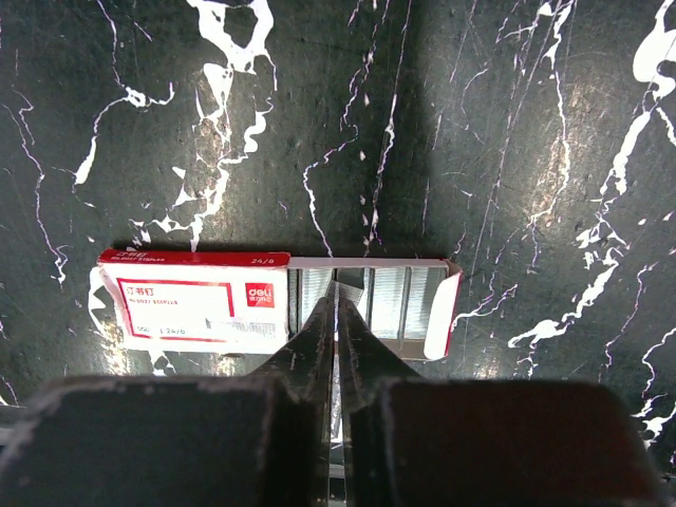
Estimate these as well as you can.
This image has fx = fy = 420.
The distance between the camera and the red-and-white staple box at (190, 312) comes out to 15 centimetres.
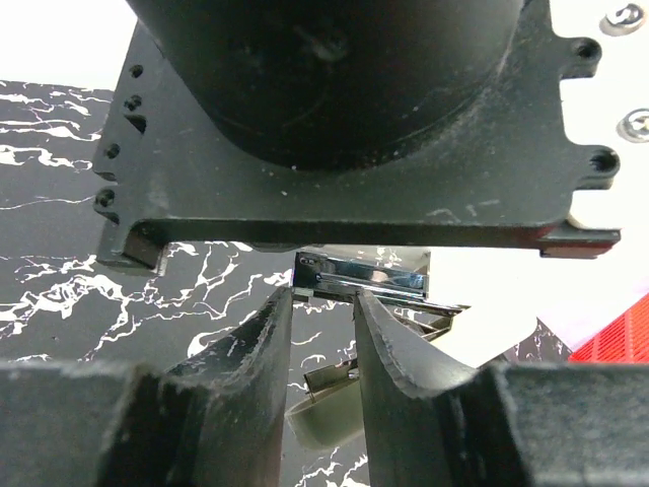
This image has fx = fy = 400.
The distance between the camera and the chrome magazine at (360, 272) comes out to 15 centimetres.
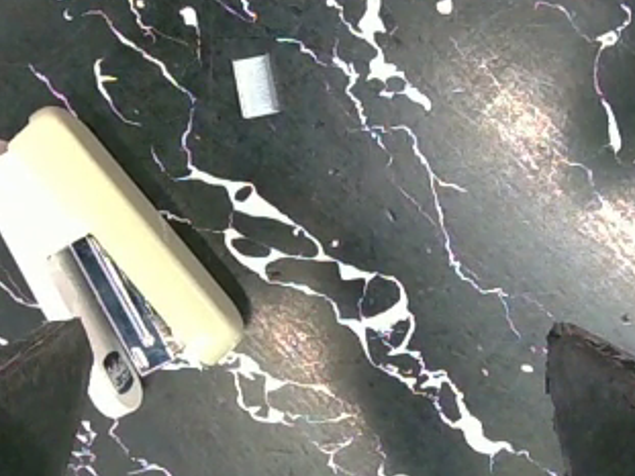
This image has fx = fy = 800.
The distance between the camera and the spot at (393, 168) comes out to 29 centimetres.
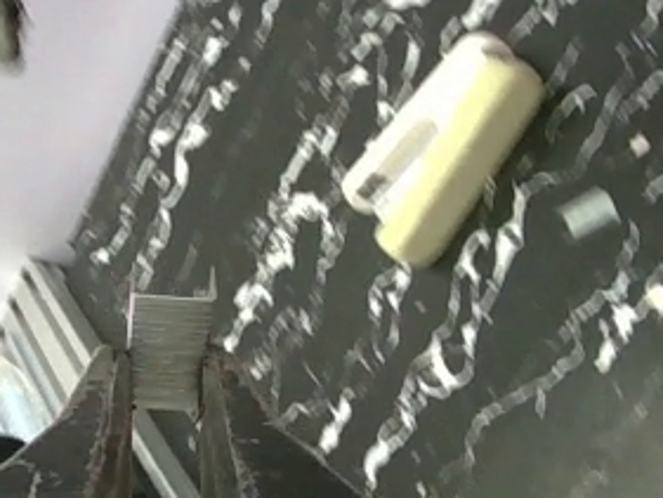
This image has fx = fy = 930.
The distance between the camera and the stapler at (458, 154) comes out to 43 centimetres.
